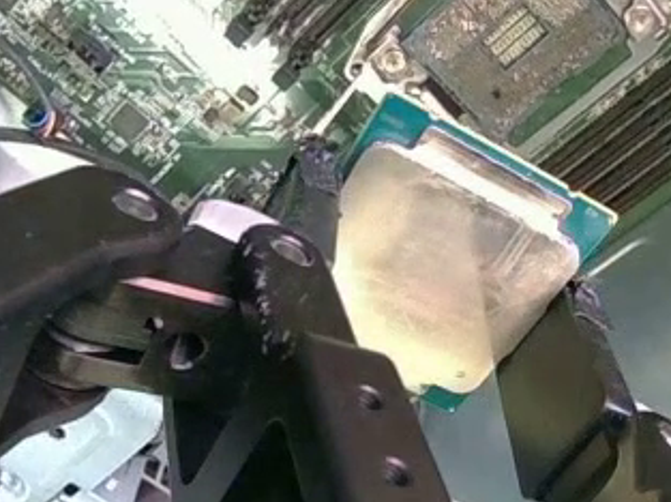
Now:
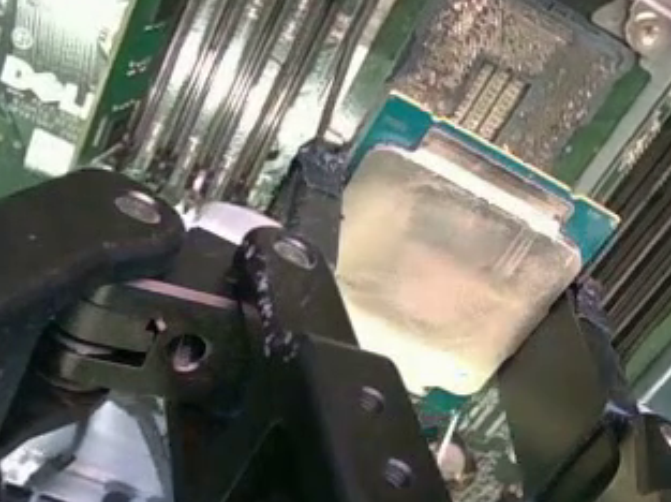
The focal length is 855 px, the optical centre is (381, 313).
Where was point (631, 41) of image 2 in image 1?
[627, 23]
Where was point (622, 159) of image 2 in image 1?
[592, 110]
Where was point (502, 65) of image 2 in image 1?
[534, 11]
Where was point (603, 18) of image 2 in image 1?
[613, 0]
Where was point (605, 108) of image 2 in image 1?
[593, 67]
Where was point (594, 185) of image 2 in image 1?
[566, 123]
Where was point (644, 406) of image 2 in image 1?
hidden
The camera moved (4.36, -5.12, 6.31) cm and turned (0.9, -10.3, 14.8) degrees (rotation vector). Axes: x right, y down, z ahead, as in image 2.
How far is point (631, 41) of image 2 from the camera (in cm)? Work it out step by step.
Same point in image 1: (627, 23)
Lens distortion: small
Without the rotation = (627, 23) rotated by (-0.9, 10.3, -14.8) degrees = (712, -56)
Parallax in y = -56 - 41 = -97 px
Pixels from centre = -56 - 313 = -369 px
Depth = (focal length · move down - pixels from centre · move ahead) / parallax = (855 · (-5.12) - (-369) · 6.31) / (-97) = (-4377.6 - (-2328.39)) / (-97) = -2049.21 / (-97) = 21.1 cm
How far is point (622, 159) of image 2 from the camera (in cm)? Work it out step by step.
Same point in image 1: (592, 110)
Lens distortion: small
Without the rotation = (592, 110) rotated by (-0.9, 10.3, -14.8) degrees = (699, 43)
Parallax in y = 43 - 159 = -116 px
Pixels from centre = 43 - 313 = -270 px
Depth = (focal length · move down - pixels from centre · move ahead) / parallax = (855 · (-5.12) - (-270) · 6.31) / (-116) = (-4377.6 - (-1703.7)) / (-116) = -2673.9 / (-116) = 23.1 cm
